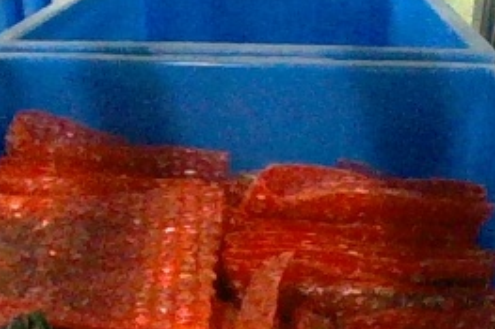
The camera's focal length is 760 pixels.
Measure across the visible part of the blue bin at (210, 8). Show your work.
Actual size ≈ 34.6 cm
Edges: (52, 5), (457, 15)
Size in pixels = √((457 − 52)² + (15 − 5)²) = 405 px
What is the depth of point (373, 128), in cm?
49.9
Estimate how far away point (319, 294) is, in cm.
38.9
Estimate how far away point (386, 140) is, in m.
0.501
